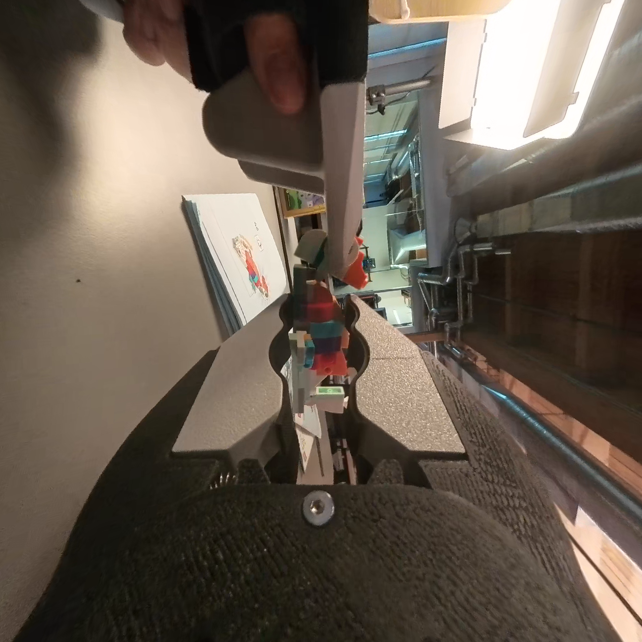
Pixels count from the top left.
In terms of distance from the camera, by what margin does the spot at pixel (204, 107) exceed the spot at pixel (397, 441) in cm? Reply in plain English.
Relative to the camera, the spot at pixel (204, 107) is deeper than the spot at pixel (397, 441) by 3.5 cm.

Figure out the depth difference between the spot at pixel (318, 440) and the closer spot at pixel (272, 306)
In cm, please. Reply in plain English.
In this image, the spot at pixel (318, 440) is behind the spot at pixel (272, 306) by roughly 44.1 cm.

Distance, the spot at pixel (318, 440) to the spot at pixel (589, 26) in cm? Reply in plain English.
Between the spot at pixel (318, 440) and the spot at pixel (589, 26), the distance is 75.9 cm.

